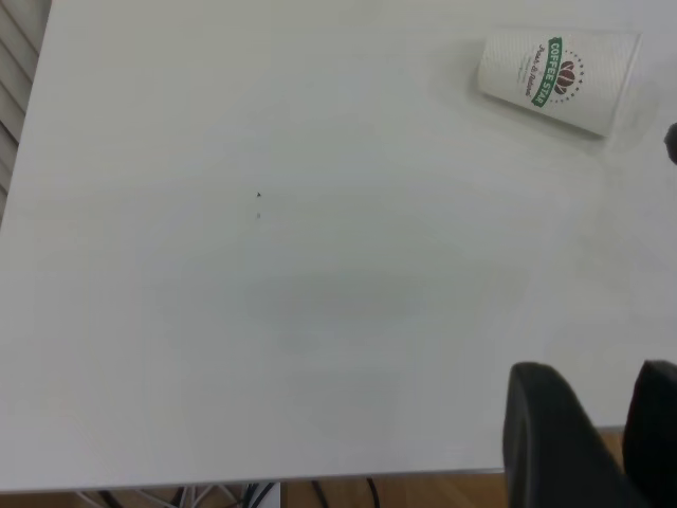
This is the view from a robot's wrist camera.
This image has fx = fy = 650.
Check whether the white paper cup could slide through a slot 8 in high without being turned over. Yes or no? Yes.
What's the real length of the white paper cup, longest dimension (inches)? 5.0 in end to end.
